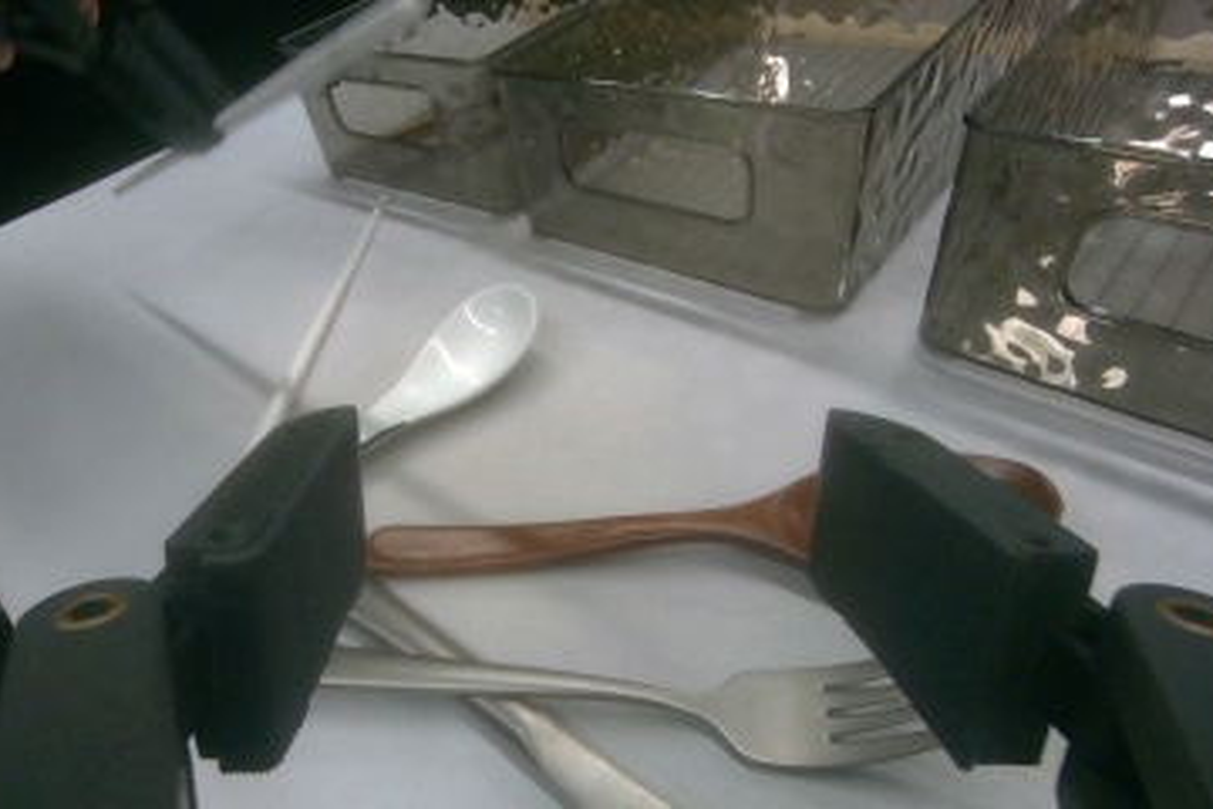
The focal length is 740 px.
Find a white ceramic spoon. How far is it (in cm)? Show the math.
Location: (476, 348)
Edges: (388, 434), (528, 293)
Apparent size = √((528 − 388)² + (434 − 293)²) = 199 px
Actual size ≈ 7.2 cm
Distance = focal length × actual size ÷ apparent size = 740 × 7.2 ÷ 199 = 26.8 cm
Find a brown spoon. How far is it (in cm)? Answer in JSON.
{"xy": [766, 524], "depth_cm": 19.4}
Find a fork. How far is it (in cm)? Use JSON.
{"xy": [827, 716], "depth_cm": 16.2}
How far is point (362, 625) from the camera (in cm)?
20.3
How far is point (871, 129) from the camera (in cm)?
22.1
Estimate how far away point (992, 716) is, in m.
0.071
